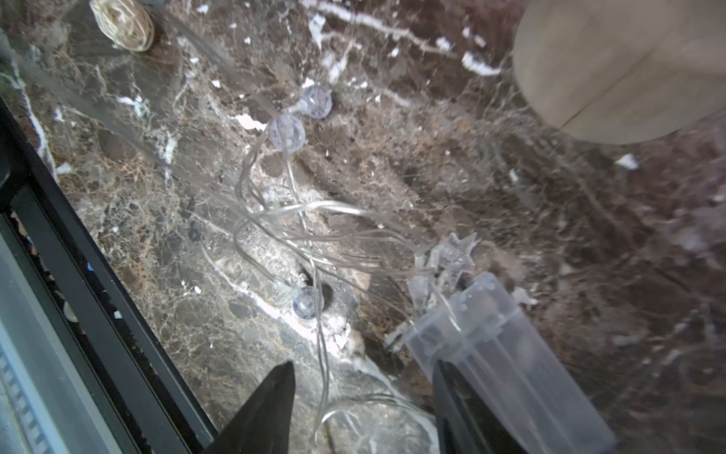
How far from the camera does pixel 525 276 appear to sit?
0.418 ft

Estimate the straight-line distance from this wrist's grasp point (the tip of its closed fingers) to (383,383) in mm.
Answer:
49

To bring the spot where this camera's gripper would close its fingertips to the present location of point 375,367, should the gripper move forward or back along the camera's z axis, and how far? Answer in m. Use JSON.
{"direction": "forward", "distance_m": 0.042}

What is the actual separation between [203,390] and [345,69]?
202mm

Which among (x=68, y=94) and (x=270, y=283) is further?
(x=68, y=94)

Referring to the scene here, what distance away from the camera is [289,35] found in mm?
163

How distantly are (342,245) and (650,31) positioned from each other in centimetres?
14.1

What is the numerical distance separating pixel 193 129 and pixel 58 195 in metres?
0.12

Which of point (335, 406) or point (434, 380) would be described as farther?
point (335, 406)

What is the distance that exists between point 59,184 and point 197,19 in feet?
0.51

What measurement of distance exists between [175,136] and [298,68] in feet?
0.31

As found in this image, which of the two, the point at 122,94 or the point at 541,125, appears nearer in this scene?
the point at 541,125

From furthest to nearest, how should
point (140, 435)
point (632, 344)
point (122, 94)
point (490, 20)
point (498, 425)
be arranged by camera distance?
point (122, 94) > point (140, 435) > point (490, 20) > point (632, 344) > point (498, 425)

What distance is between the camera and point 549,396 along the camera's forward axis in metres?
0.12

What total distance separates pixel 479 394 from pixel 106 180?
0.890 ft

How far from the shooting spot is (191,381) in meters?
0.16

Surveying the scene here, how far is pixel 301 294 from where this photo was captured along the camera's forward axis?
0.487ft

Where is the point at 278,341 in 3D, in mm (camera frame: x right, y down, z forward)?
(-48, 59, 149)

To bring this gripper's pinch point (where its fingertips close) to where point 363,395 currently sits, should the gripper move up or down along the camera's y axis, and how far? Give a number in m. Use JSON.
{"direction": "down", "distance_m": 0.031}

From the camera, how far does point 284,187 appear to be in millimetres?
156

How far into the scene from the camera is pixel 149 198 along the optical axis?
0.571 feet

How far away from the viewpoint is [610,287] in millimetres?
120

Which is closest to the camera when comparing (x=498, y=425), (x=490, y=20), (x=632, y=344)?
(x=498, y=425)

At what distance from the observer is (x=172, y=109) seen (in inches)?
6.94

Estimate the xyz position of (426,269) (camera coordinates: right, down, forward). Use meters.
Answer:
(0.036, 0.018, 0.137)

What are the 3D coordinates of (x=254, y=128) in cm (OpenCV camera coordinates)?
(-6.7, -6.2, 16.3)

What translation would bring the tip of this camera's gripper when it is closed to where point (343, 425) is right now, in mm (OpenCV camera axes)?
(-10, 47, 43)
